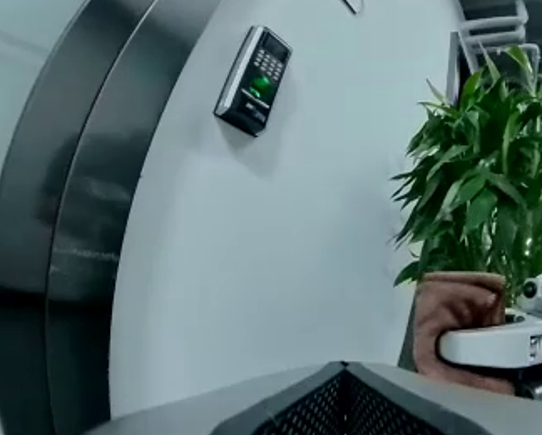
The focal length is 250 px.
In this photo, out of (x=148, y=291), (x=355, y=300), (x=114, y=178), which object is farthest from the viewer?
(x=355, y=300)

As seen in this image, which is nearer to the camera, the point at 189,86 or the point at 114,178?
the point at 114,178

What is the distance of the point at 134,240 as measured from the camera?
36.6cm

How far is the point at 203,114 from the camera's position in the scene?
0.41 m

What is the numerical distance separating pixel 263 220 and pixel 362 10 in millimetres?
665

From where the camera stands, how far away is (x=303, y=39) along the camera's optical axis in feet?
1.65

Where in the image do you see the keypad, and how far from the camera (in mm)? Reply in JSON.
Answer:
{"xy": [255, 79], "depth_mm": 414}

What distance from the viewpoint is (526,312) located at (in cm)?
14.5

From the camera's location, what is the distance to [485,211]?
0.38 m

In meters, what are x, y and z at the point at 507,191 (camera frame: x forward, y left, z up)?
(0.362, -0.463, 0.066)

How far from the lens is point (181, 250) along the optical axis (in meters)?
0.41

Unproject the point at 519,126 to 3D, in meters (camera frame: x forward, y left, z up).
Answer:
(0.400, -0.565, 0.243)

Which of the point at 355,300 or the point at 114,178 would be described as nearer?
the point at 114,178

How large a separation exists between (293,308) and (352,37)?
0.71 m

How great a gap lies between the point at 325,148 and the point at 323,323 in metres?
0.43

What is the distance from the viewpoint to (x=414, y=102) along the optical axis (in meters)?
0.80

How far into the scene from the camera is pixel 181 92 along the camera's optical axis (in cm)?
38.6

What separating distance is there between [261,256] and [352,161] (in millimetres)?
339
